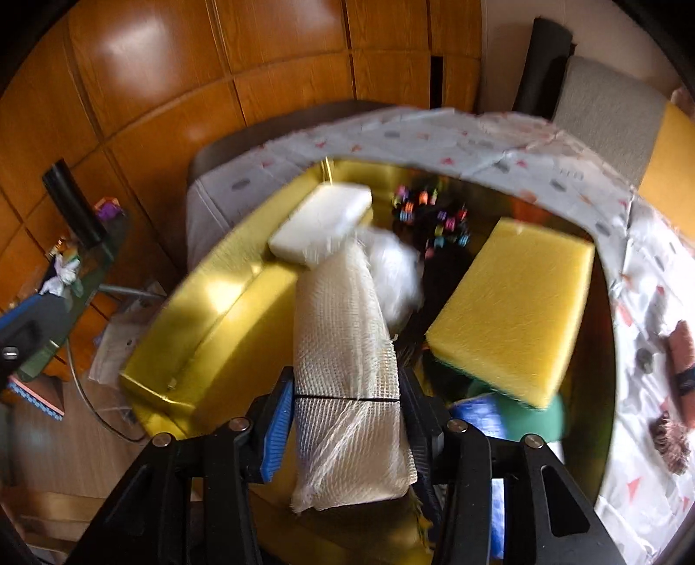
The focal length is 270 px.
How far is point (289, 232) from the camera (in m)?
0.223
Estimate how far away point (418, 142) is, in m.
0.366
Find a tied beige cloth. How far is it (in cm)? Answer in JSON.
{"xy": [355, 457], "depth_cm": 7.8}
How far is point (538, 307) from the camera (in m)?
0.103
